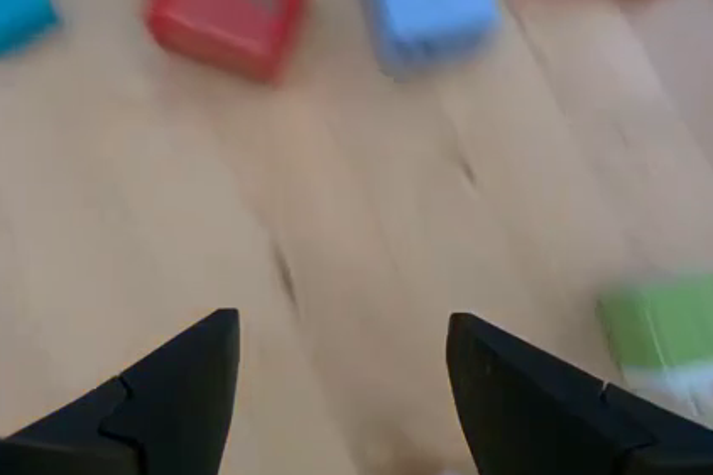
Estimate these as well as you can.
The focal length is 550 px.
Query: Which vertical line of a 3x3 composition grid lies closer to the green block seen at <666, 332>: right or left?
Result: right
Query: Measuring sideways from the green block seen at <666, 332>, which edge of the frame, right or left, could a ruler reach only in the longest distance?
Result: left
